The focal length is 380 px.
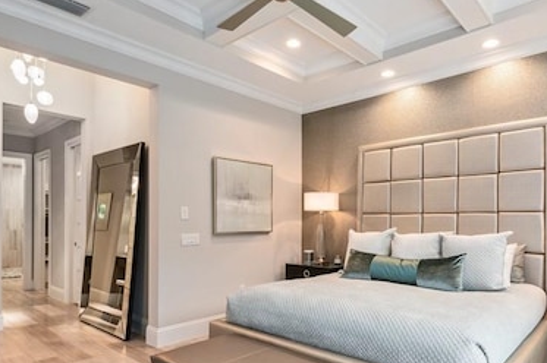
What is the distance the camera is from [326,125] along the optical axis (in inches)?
197

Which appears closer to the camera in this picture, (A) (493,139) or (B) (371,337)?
(B) (371,337)

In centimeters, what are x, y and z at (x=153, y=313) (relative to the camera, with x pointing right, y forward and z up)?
(-115, 375, -132)

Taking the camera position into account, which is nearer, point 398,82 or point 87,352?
point 87,352

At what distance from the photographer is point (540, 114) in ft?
10.4

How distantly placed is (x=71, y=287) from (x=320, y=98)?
14.6ft

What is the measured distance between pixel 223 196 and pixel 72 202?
112 inches

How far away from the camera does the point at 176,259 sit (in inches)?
153

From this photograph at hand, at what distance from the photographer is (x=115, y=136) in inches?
202

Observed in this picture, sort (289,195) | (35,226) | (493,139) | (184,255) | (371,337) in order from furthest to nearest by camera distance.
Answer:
(35,226), (289,195), (184,255), (493,139), (371,337)

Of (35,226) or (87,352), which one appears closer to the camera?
(87,352)

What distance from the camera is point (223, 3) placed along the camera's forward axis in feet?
10.8

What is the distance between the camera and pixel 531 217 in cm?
300

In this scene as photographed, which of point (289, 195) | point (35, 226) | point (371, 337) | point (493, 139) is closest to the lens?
point (371, 337)

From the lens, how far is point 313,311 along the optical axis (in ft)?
7.28

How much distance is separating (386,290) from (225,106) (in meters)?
2.81

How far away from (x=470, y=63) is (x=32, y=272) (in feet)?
24.0

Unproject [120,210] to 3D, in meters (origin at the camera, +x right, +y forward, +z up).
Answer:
(-1.71, 4.60, -0.36)

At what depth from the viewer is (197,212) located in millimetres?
4106

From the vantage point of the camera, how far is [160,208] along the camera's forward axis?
3842 mm

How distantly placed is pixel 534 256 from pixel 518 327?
4.29 ft

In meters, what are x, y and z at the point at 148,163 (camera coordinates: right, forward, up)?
(-1.24, 4.11, 0.16)

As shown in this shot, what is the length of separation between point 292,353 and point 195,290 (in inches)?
81.9
